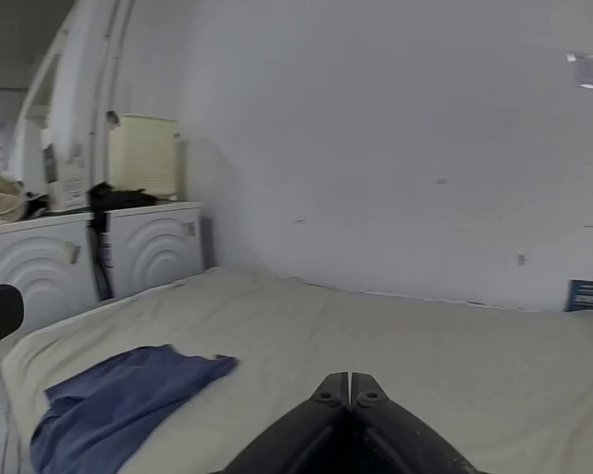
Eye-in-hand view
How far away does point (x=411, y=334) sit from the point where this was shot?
around 769 mm
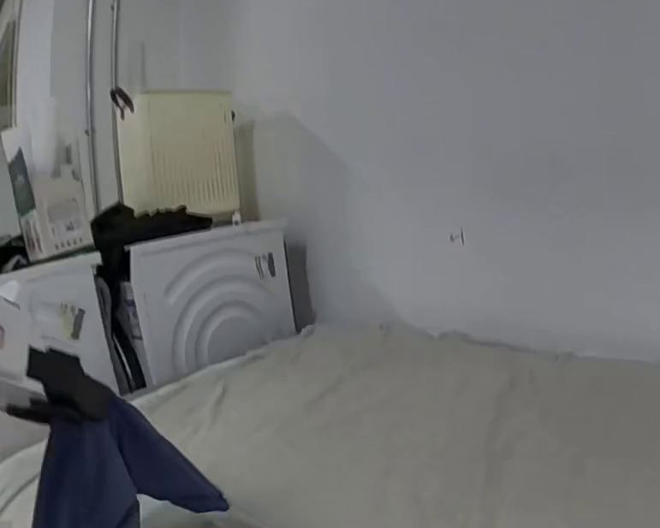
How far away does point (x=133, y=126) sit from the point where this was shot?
around 1576 mm
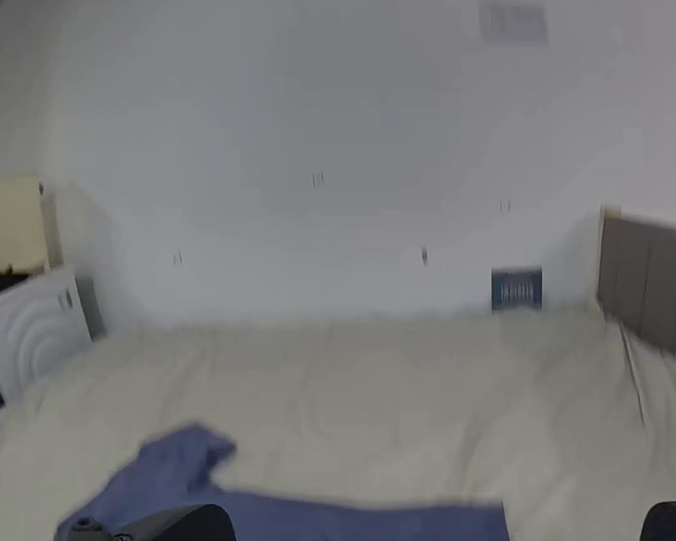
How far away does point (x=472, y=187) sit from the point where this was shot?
around 1090 mm
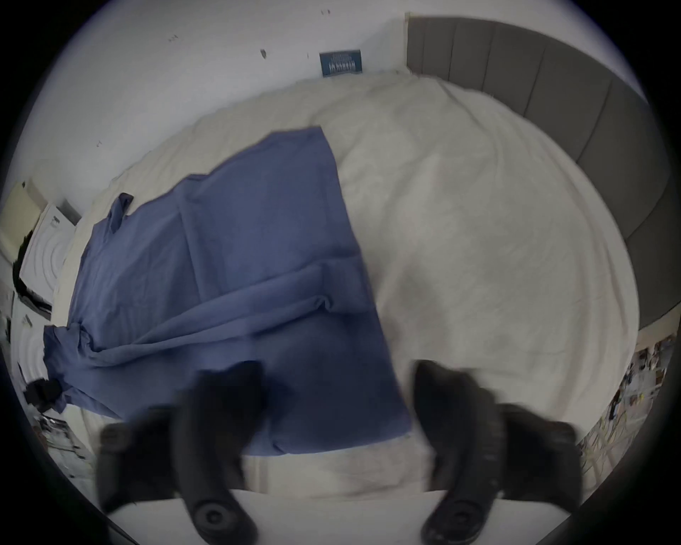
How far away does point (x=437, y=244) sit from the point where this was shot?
around 154 mm
